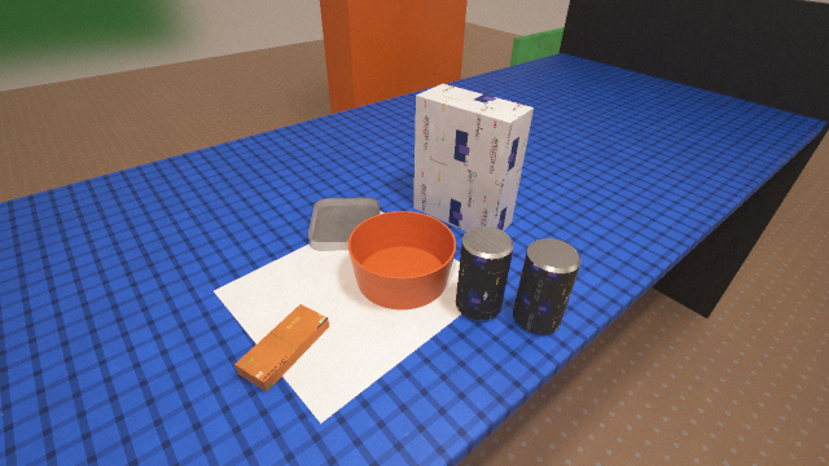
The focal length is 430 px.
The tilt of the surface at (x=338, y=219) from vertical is 90 degrees.
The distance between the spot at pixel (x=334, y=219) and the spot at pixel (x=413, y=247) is 0.164 m.
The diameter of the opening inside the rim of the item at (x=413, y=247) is 0.152 m.
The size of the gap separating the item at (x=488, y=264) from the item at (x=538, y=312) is 0.017 m.
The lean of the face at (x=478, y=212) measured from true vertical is 0 degrees.
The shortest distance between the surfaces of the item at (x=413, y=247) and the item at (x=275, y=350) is 0.068 m.
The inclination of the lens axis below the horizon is 37 degrees.
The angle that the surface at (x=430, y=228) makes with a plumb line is 6 degrees.
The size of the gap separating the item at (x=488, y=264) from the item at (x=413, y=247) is 0.015 m.
